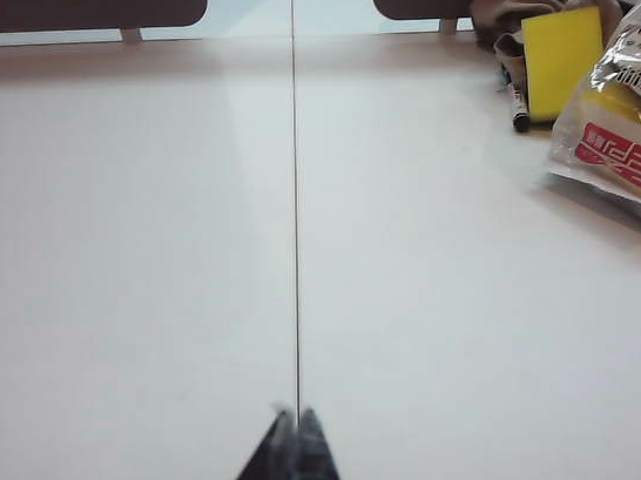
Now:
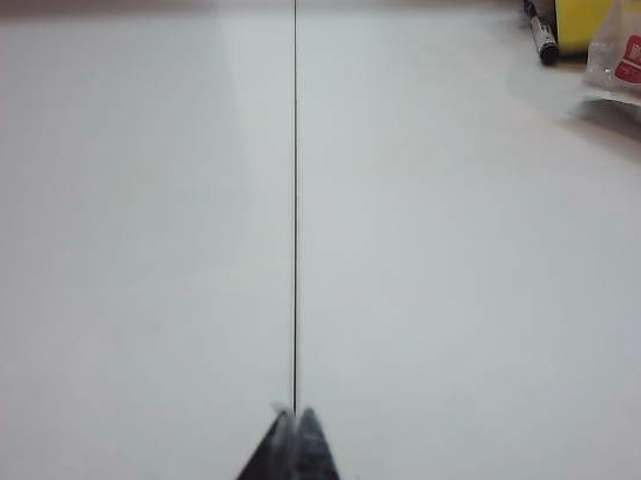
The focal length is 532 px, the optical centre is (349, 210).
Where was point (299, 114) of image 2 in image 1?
[300, 184]
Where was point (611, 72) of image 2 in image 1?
[571, 151]
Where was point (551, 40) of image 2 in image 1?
[523, 110]
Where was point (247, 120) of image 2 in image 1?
[254, 191]
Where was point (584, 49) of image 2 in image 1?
[551, 122]
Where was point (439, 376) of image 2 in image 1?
[419, 437]
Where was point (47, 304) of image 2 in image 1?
[92, 374]
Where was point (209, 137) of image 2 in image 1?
[221, 209]
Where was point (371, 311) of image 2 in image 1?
[363, 379]
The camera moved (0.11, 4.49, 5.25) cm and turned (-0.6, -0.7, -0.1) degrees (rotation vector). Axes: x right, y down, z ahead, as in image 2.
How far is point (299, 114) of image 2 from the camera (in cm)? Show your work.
In image 1: (300, 184)
Lens distortion: small
With the camera's turn undone = (300, 184) rotated by (0.6, 0.7, 0.1) degrees = (307, 178)
Disparity in y = 178 − 114 = 64 px
Pixels from centre = 178 − 210 = -32 px
Depth = (focal length × move down − pixels from centre × move ahead) ÷ disparity = (532 × 4.49 − (-32) × 5.25) ÷ 64 = (2388.68 − (-168)) ÷ 64 = 2556.68 ÷ 64 = 39.9 cm
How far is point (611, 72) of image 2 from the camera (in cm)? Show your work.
In image 1: (571, 151)
Lens distortion: small
With the camera's turn undone = (571, 151) rotated by (0.6, 0.7, 0.1) degrees = (579, 145)
Disparity in y = 145 − 72 = 73 px
Pixels from centre = 145 − 210 = -65 px
Depth = (focal length × move down − pixels from centre × move ahead) ÷ disparity = (532 × 4.49 − (-65) × 5.25) ÷ 73 = (2388.68 − (-341.25)) ÷ 73 = 2729.93 ÷ 73 = 37.4 cm
